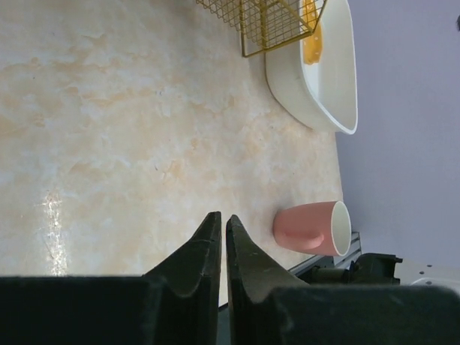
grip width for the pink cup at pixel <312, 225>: 0.074m.
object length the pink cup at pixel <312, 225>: 0.122m.
